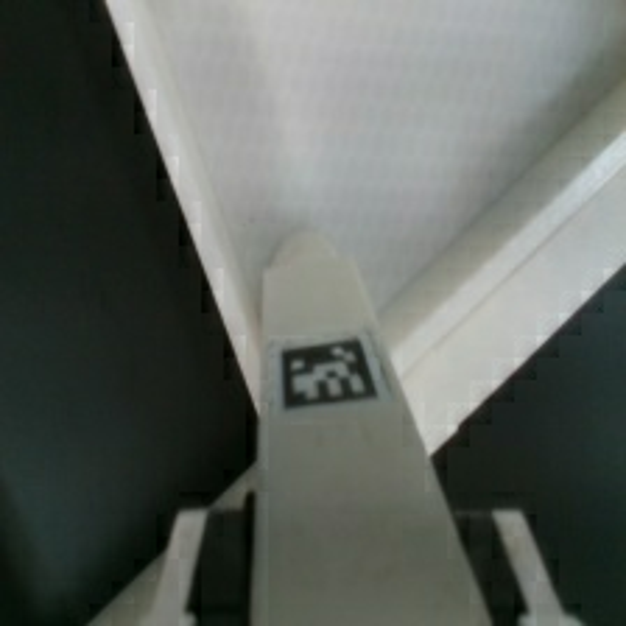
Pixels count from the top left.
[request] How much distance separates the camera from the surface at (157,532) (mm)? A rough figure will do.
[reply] Around 194 mm
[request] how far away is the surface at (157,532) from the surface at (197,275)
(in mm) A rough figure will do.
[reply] Around 68 mm
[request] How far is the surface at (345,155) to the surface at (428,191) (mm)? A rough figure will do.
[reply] Around 36 mm
